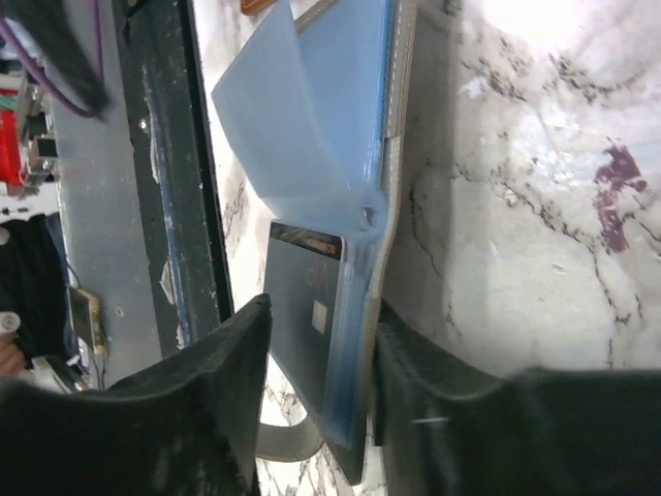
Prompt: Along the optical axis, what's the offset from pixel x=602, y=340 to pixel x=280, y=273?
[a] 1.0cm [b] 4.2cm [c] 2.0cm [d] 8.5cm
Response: [d] 8.5cm

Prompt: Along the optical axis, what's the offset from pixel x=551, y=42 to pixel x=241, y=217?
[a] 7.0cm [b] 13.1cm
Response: [b] 13.1cm

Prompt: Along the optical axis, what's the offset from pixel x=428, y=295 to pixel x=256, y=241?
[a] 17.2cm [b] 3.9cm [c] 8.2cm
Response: [c] 8.2cm

